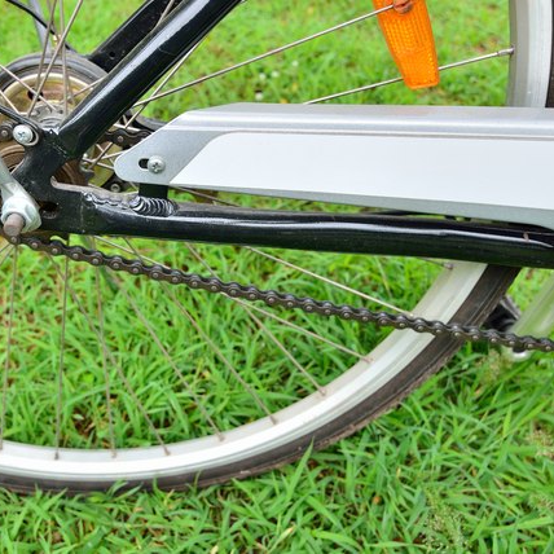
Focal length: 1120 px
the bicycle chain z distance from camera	27.5 inches
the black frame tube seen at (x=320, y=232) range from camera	25.7 inches
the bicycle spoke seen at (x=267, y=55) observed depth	27.9 inches
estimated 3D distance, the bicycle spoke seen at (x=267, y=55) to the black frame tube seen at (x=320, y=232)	5.2 inches
